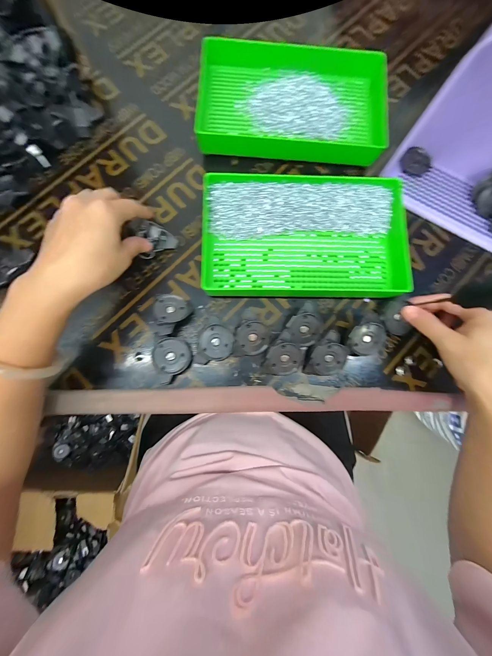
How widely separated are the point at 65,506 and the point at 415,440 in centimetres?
121.5

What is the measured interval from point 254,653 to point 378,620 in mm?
89

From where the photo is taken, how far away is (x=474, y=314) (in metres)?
0.247

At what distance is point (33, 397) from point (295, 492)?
30.1 cm

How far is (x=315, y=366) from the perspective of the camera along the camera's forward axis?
0.935 ft

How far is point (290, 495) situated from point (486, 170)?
502 mm

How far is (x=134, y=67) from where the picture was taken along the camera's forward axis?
0.356 m

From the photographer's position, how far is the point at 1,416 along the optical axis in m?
0.212

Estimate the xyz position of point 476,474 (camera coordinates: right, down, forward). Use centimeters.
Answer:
(24.4, 15.5, 25.3)

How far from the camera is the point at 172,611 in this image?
0.160 meters

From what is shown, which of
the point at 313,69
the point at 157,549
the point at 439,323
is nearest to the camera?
the point at 157,549

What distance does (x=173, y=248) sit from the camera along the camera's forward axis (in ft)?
1.031

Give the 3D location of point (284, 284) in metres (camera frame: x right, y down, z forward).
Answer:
(0.048, -0.055, 0.304)

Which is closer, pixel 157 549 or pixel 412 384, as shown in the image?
pixel 157 549

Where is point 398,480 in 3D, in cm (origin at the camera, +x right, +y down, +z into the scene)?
(60.2, 60.1, 94.2)

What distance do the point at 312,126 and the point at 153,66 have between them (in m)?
0.253

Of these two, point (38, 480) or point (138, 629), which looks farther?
point (38, 480)

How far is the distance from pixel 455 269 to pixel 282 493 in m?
0.364

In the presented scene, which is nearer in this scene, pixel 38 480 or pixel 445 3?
pixel 445 3

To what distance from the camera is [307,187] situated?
0.301 meters

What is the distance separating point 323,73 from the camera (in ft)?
1.099

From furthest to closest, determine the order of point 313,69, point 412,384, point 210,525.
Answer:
point 313,69
point 412,384
point 210,525

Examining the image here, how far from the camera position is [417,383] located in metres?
0.301
